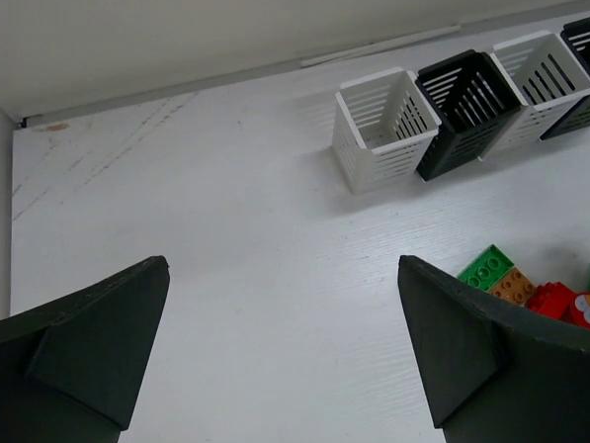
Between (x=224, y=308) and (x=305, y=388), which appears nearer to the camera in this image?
(x=305, y=388)

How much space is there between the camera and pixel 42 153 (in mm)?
491

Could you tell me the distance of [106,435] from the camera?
0.103 meters

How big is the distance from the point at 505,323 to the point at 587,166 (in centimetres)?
50.6

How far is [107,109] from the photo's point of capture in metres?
0.524

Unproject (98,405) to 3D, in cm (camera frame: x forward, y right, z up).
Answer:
(9.9, -5.1, -4.8)

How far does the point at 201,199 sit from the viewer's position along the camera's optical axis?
46.4cm

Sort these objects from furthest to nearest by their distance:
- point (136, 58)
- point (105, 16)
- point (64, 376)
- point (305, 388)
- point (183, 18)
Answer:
1. point (136, 58)
2. point (183, 18)
3. point (105, 16)
4. point (305, 388)
5. point (64, 376)

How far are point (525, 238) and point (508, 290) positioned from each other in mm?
70

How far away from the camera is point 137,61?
48.9cm

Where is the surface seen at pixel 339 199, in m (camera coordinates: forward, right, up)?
(0.460, 0.053, 0.026)

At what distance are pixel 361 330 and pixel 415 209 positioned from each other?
6.11 inches

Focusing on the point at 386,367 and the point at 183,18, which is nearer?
the point at 386,367

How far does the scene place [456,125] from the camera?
48.0cm

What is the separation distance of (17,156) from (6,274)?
15.4cm

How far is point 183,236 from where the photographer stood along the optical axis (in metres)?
0.449

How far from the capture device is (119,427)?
111mm

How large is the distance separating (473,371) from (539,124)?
42.7cm

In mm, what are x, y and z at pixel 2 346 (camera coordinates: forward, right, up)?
(68, -52, -22)

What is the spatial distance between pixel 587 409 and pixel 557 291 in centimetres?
40.1

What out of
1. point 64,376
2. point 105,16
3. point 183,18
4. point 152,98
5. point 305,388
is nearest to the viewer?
point 64,376

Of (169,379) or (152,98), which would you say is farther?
(152,98)

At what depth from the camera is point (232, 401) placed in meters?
0.389
